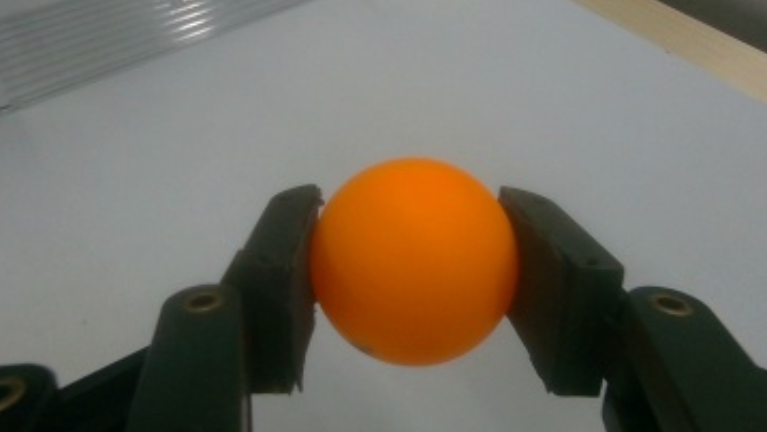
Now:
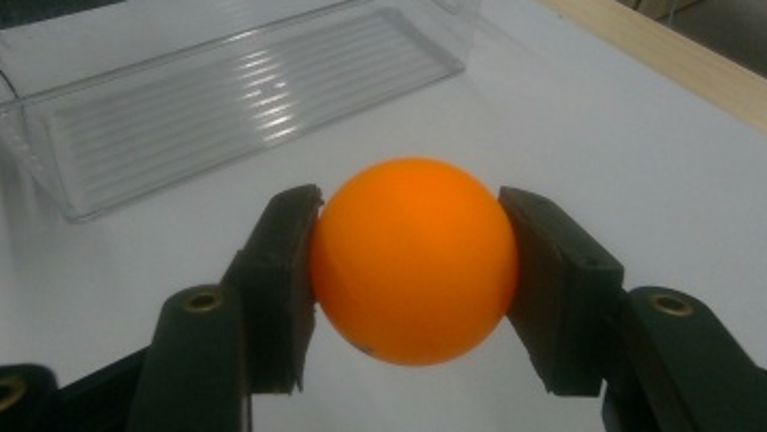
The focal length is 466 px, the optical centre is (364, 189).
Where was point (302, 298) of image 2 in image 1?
on the gripper
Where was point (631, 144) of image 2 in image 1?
[501, 33]
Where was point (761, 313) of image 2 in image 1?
[589, 147]
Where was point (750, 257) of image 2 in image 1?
[587, 110]
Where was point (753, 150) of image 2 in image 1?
[601, 34]
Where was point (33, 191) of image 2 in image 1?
out of view
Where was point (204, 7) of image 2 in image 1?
out of view
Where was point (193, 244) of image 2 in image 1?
[108, 127]
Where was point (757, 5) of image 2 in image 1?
out of view
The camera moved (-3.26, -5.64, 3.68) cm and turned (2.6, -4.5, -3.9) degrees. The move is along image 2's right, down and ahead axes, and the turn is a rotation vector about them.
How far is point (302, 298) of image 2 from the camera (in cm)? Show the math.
Same point in image 1: it moves with the camera, so can't triangulate
Depth by eye ≈ 7.7 cm
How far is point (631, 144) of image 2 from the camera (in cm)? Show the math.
Same point in image 1: (501, 33)
Lens distortion: small
Corrected for the turn = (501, 33) rotated by (-2.6, 4.5, 3.9) degrees = (549, 63)
Parallax in x = 549 - 631 = -82 px
Pixels from centre = 549 - 364 = 185 px
Depth = (focal length · move right - pixels from centre · move ahead) / parallax = (466 · (-3.26) - 185 · 3.68) / (-82) = (-1519.16 - 680.8) / (-82) = -2199.96 / (-82) = 26.8 cm
